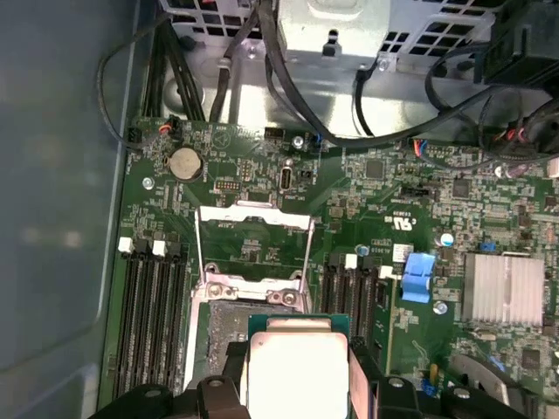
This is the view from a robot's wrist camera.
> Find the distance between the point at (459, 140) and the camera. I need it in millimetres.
Roughly 243mm
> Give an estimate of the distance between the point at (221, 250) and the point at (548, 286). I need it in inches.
Roughly 8in
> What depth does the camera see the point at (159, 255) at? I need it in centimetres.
Roughly 21cm
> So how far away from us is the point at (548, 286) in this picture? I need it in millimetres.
Roughly 223mm
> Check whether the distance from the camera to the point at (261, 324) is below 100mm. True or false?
False
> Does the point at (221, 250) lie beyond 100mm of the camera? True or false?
True
